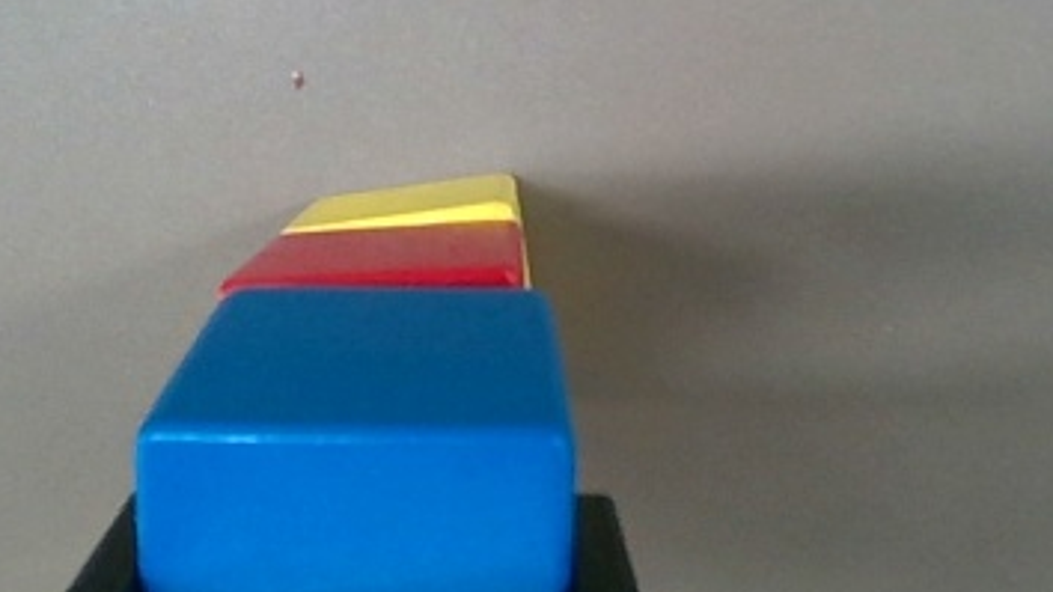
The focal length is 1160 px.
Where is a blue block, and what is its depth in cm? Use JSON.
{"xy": [358, 450], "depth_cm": 12.6}
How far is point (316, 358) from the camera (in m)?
0.148
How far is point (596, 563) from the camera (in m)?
0.135
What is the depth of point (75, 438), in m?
0.291
